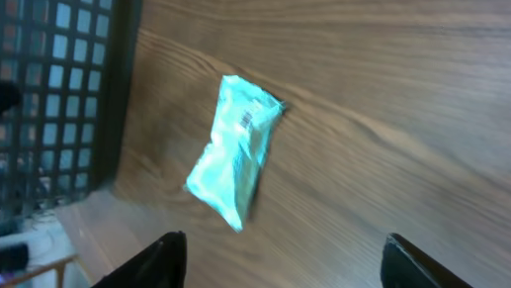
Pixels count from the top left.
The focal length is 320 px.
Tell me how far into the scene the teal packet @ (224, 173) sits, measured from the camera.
299 mm
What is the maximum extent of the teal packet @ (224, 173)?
122 mm
